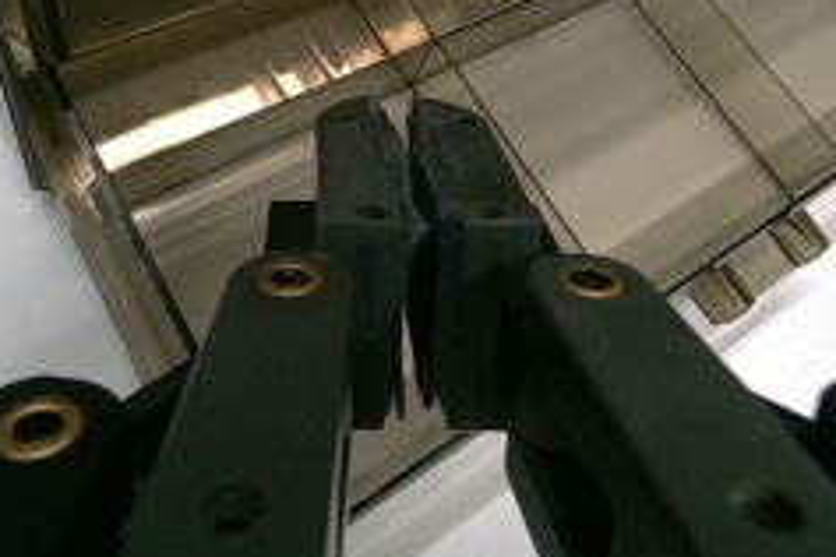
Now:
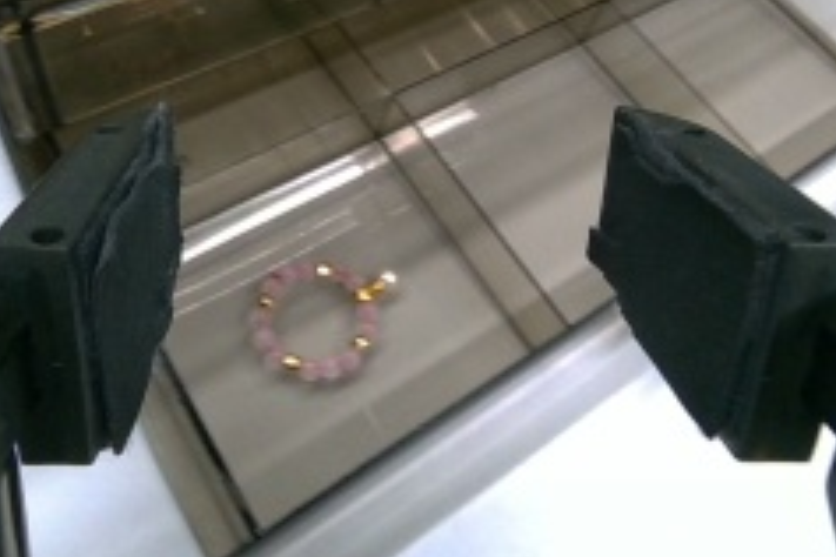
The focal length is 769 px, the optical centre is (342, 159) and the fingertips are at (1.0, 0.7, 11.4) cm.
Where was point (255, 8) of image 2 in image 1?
out of view
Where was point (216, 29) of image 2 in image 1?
out of view
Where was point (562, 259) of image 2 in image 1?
[609, 225]
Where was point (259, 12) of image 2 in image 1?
out of view
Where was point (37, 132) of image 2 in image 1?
[38, 63]
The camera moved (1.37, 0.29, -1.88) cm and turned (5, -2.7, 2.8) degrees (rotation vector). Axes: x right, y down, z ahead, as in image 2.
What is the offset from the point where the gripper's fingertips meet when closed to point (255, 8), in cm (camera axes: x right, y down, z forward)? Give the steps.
Match in image 1: out of view, so can't triangulate
Depth ≈ 14.3 cm
Right of the camera = (x − centre x) × depth ÷ focal length = (255 − 342) × 14.3 ÷ 769 = -1.6 cm
Down from the camera = (y − centre y) × depth ÷ focal length = (8 − 159) × 14.3 ÷ 769 = -2.8 cm
From the fingertips = (right, down, depth) − fingertips = (-1.6, -2.8, 14.3) − (1.0, 0.7, 11.4) = (-2.6, -3.5, 2.9) cm
Between the fingers? no
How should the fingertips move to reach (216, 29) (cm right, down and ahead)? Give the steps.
Match in image 1: out of view, so can't triangulate
Depth ≈ 14.2 cm
Right of the camera = (x − centre x) × depth ÷ focal length = (216 − 342) × 14.2 ÷ 769 = -2.3 cm
Down from the camera = (y − centre y) × depth ÷ focal length = (29 − 159) × 14.2 ÷ 769 = -2.4 cm
From the fingertips = (right, down, depth) − fingertips = (-2.3, -2.4, 14.2) − (1.0, 0.7, 11.4) = (-3.3, -3.1, 2.8) cm
Between the fingers? no
